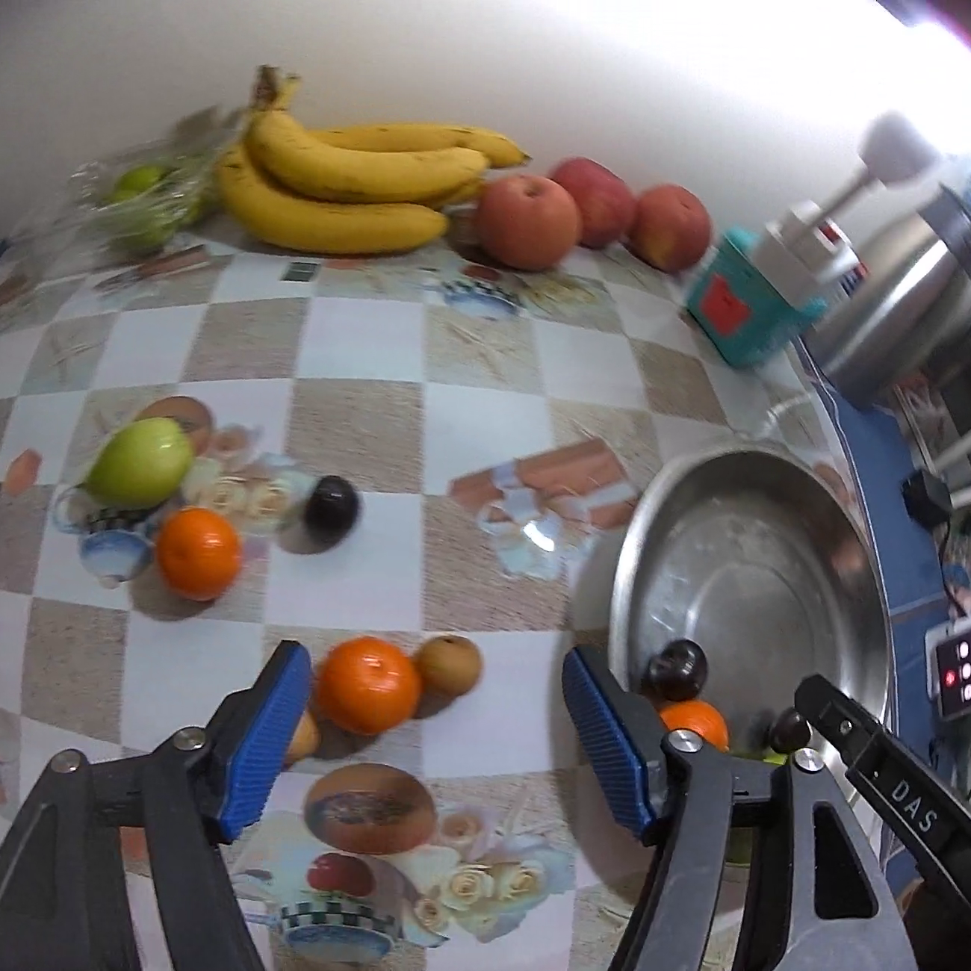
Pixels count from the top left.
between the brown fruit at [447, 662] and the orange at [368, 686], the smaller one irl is the brown fruit.
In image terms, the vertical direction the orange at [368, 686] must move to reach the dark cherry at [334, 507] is up.
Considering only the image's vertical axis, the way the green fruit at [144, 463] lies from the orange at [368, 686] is up.
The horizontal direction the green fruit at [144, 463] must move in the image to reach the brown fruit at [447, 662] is right.
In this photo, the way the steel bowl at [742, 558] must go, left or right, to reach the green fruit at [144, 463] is left.
